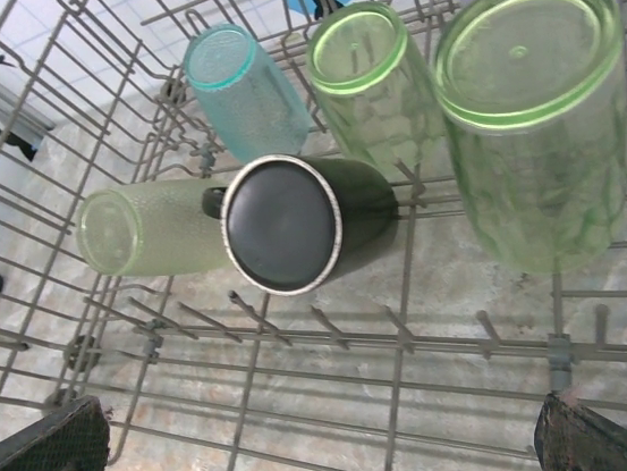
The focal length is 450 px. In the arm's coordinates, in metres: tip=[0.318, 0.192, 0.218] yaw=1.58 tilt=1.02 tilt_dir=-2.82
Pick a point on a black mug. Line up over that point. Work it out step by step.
Black mug: at (305, 220)
Where the gripper would land: (480, 469)
Offset right in the picture ≈ -0.053 m
Offset up in the picture ≈ 0.118 m
Picture right, in the arm's axes = (cos(yaw), sin(yaw)) = (cos(1.58), sin(1.58)) = (-0.009, 1.000)
Picture up, in the arm's axes = (-sin(yaw), cos(yaw)) = (-1.000, -0.009)
Move = offset right × picture right + offset up × picture up = -0.053 × (-0.009, 1.000) + 0.118 × (-1.000, -0.009) = (-0.118, -0.054) m
Goal = tip + move = (0.318, 0.192) + (-0.118, -0.054) = (0.200, 0.138) m
Length of the move = √((-0.118)² + (-0.054)²) = 0.130 m
Lined up already (within 0.02 m)? 0.130 ≥ 0.02, so no
